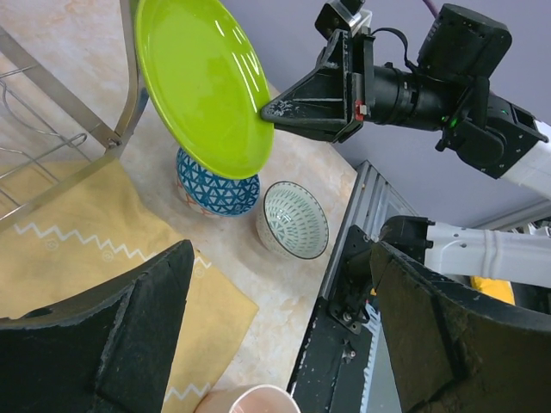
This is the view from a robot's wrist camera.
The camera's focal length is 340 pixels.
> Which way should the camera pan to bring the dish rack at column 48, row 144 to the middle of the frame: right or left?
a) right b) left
b
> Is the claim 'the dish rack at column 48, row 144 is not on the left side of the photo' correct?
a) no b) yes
a
